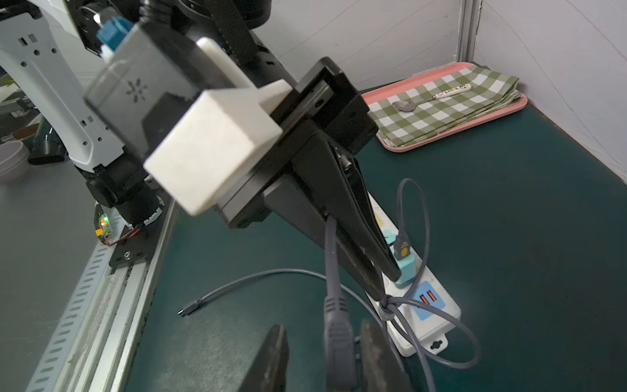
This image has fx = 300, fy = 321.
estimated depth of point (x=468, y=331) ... 35.0cm.
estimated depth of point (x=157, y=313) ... 44.8cm.
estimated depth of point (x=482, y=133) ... 58.5cm.
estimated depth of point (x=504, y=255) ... 41.2cm.
